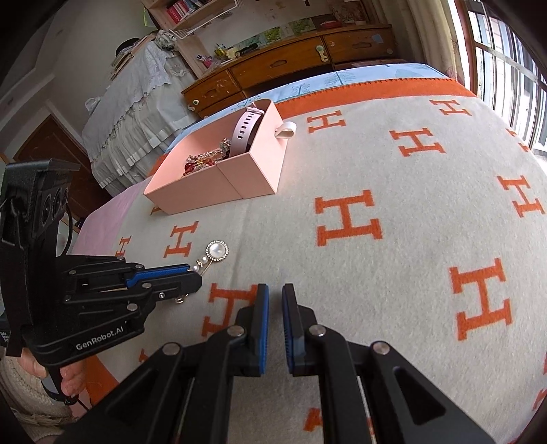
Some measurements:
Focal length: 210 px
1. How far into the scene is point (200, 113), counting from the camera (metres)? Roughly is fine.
1.07 metres
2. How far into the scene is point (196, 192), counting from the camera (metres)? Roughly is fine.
0.21 metres
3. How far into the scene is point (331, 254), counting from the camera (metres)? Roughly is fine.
0.14 metres
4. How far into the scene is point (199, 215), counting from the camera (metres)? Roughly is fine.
0.22 metres
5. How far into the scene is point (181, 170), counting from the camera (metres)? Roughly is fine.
0.29 metres
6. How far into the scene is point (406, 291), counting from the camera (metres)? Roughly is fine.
0.10 metres
